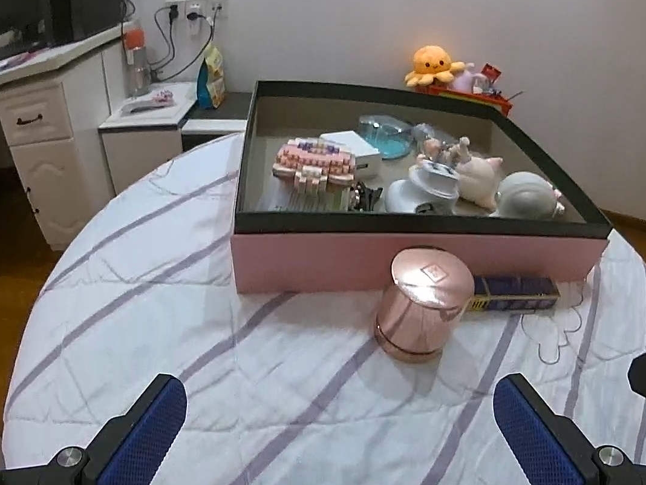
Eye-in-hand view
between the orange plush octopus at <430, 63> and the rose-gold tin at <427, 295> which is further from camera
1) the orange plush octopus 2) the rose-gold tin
1)
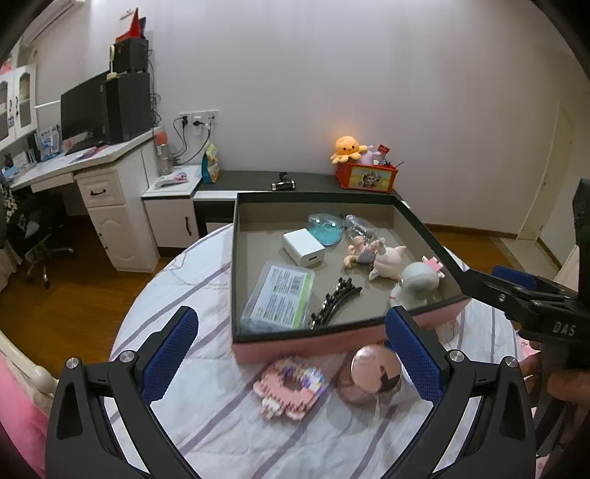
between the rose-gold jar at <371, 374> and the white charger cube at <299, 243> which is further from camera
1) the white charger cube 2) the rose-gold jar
1)
